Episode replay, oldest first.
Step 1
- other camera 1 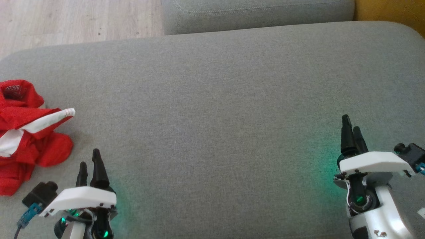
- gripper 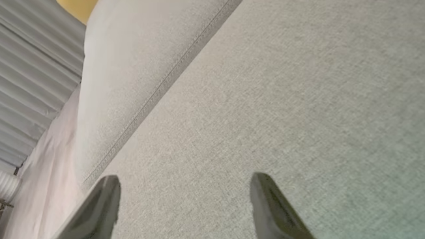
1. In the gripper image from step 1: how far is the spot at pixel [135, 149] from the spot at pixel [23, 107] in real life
372 centimetres
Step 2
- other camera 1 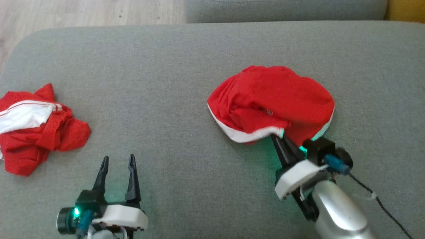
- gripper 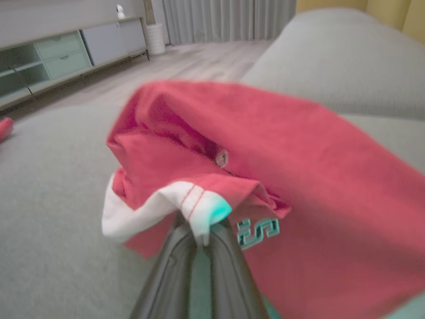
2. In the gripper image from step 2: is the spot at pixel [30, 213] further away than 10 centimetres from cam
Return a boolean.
True
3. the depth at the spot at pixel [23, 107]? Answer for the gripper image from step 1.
346 centimetres
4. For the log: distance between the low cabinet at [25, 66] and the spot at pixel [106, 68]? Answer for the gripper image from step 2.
115 centimetres
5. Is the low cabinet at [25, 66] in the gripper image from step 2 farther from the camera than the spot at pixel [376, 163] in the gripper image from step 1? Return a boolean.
True
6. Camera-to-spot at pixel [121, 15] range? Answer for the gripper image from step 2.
250 centimetres
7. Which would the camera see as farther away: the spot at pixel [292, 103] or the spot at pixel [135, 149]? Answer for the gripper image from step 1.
The spot at pixel [135, 149]
